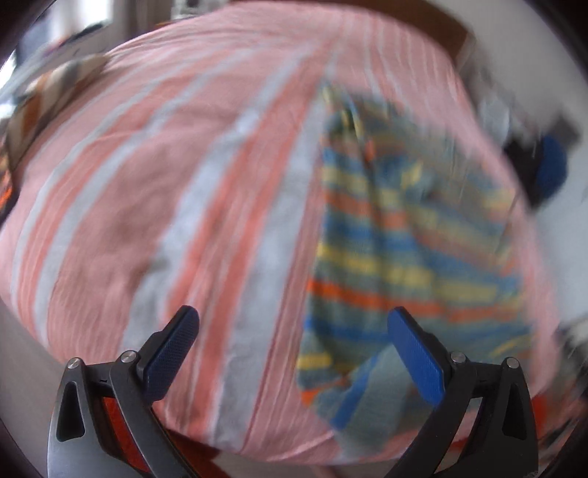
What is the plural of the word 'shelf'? The plural of 'shelf' is 'shelves'.
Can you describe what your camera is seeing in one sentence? Two dark gripper fingers with blue pads reach over a bed with a pink, white and orange striped sheet, where a multicoloured striped knitted-looking garment is lying.
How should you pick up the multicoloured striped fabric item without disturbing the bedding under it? Pinch a raised fold of the fabric gently and lift straight up, checking that you haven't caught the sheet beneath.
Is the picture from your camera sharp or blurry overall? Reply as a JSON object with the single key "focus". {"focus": "blurry"}
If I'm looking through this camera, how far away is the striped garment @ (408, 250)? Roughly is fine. 8 in
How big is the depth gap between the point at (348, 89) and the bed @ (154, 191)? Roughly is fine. 7 in
